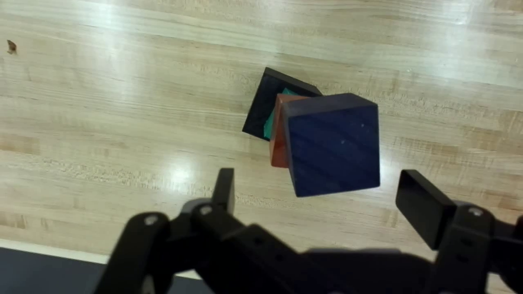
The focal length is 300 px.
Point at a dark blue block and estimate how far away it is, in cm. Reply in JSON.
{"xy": [331, 125], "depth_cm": 16.6}
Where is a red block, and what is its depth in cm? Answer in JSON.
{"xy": [278, 150], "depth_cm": 22.3}
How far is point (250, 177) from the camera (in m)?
0.413
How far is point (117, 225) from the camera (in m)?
0.454
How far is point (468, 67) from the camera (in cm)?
34.6
